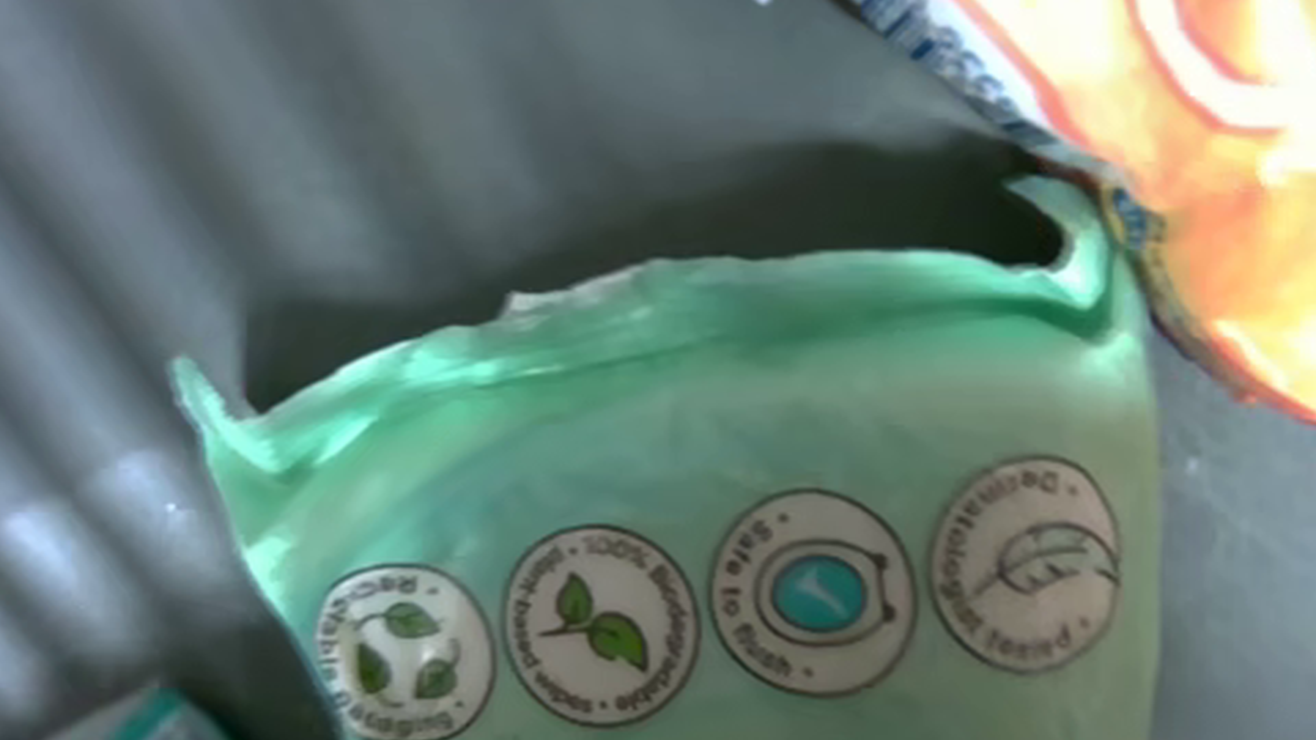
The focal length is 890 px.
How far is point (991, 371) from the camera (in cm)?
6.1
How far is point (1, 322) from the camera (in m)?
0.080
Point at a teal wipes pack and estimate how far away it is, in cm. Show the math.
Location: (697, 535)
Edges: (343, 734), (1155, 557)
Span in pixels = sqrt((1155 - 343)^2 + (734 - 557)^2) = 831 px
True span ≈ 5.9 cm
Distance from the camera = focal length * true span / span in pixels = 890 * 5.9 / 831 = 6.3 cm
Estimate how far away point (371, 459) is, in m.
0.066
